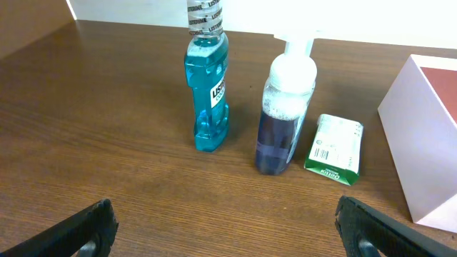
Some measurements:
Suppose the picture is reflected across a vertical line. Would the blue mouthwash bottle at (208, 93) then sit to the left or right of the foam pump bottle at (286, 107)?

right

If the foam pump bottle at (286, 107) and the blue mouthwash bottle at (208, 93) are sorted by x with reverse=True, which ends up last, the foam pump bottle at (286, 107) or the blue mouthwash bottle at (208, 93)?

the blue mouthwash bottle

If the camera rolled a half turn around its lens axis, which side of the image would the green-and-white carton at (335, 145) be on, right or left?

left

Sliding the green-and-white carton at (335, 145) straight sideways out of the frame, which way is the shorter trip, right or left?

right

